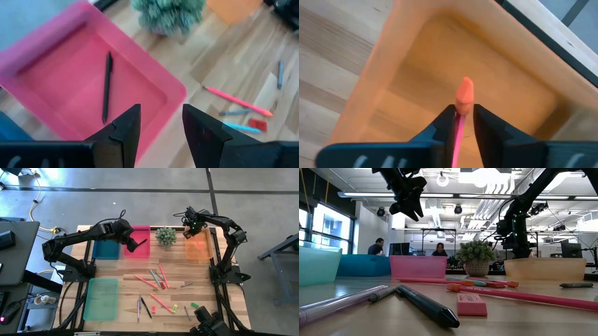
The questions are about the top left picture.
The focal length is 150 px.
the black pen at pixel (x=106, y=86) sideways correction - left: 9.7 centimetres
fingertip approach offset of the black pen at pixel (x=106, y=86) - 18.2 centimetres
